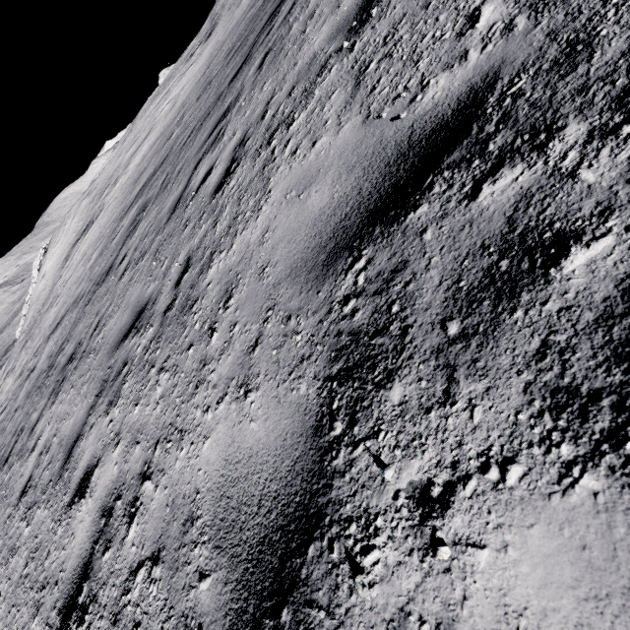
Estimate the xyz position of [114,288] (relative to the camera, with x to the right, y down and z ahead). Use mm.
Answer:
(-4235, -552, 6660)

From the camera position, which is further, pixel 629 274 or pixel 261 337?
pixel 261 337

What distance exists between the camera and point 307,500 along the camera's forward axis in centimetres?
117

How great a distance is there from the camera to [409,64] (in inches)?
74.2

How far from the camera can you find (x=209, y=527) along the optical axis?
4.95ft

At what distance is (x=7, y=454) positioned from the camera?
810 cm

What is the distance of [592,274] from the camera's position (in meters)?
0.82

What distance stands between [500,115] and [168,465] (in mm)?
2539

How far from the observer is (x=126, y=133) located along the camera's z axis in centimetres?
4297

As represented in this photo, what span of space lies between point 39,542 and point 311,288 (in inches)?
170

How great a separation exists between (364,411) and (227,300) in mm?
1565

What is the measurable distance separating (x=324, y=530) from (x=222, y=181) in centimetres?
390

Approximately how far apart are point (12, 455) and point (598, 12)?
11.2m

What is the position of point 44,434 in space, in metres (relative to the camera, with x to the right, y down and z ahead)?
(-4.81, 2.13, 5.61)

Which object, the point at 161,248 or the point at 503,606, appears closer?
the point at 503,606

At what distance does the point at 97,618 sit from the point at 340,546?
6.64 feet

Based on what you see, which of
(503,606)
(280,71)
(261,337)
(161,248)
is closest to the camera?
(503,606)

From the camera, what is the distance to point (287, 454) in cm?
133

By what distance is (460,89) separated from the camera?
4.85 ft

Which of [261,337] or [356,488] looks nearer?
[356,488]

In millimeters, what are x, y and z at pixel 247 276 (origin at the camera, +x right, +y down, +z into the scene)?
(-495, -285, 2311)

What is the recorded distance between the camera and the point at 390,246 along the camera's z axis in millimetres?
1390

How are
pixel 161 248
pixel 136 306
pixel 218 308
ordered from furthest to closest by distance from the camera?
pixel 161 248 > pixel 136 306 > pixel 218 308
